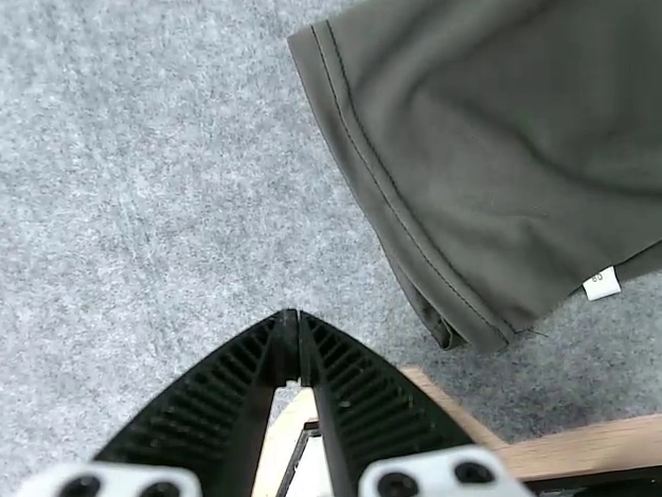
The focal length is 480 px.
Query: Please tell me the depth of the point at [444, 265] as seen from the camera.
Result: 9 inches from the camera.
Query: Tell me the distance from the viewpoint to the point at [150, 143].
Result: The depth is 9 inches.
Query: Need depth of the point at [320, 158] from the camera.
Result: Roughly 9 inches from the viewpoint.
Query: Depth reading at the point at [196, 74]?
Result: 8 inches or so.
Query: Q: distance between the point at [320, 158] and the point at [129, 193]?
Result: About 4 inches apart.
Query: Please verify whether the lens is less than 20 inches from the point at [493, 237]. Answer yes or no.
Result: Yes
Query: What distance is the point at [620, 463] from the camera at?
Result: It's roughly 10 inches from the lens.
